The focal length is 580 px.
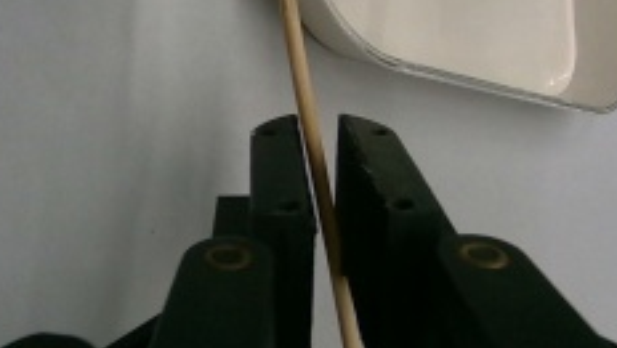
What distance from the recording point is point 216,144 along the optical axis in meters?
0.125

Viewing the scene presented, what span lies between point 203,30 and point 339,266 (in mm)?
65

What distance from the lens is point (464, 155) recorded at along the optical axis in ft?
0.587

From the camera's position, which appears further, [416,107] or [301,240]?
[416,107]

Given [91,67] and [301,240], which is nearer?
[301,240]

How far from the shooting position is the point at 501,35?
0.191 m

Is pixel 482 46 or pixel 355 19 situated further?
pixel 482 46

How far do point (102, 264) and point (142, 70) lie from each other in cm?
3.9

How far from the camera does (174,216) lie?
11.8 cm

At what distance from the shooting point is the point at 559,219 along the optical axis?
0.690ft

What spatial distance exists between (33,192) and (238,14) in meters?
0.060

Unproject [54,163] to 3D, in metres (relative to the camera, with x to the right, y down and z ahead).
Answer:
(-0.046, -0.002, 0.103)

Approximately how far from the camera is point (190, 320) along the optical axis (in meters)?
0.054

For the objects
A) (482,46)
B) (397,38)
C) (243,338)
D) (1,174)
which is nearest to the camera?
(243,338)

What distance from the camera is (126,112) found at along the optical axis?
11.2cm

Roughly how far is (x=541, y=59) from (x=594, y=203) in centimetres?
6.1

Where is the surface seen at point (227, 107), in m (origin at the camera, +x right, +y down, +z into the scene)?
(-0.018, -0.015, 0.127)

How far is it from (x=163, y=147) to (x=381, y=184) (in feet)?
0.190

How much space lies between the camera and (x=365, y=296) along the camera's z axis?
0.254 feet

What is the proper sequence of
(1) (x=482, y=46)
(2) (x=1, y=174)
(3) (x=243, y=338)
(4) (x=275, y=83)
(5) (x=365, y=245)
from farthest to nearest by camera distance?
(1) (x=482, y=46), (4) (x=275, y=83), (2) (x=1, y=174), (5) (x=365, y=245), (3) (x=243, y=338)

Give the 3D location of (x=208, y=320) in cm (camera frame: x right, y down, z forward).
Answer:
(-0.9, 1.3, 5.4)

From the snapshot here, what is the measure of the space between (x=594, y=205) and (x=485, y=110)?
0.234 feet

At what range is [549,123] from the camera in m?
0.210
